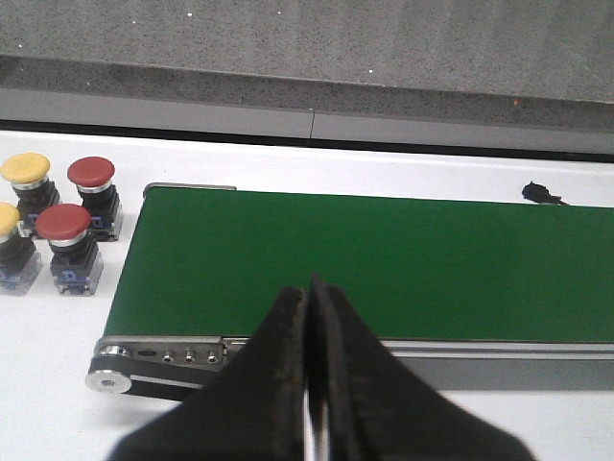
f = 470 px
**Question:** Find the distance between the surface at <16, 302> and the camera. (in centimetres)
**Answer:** 39.6 cm

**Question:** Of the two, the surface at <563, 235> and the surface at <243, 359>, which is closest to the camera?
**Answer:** The surface at <243, 359>

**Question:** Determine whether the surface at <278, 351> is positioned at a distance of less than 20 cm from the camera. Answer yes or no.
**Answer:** Yes

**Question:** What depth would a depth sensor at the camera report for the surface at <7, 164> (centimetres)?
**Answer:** 40.8 cm

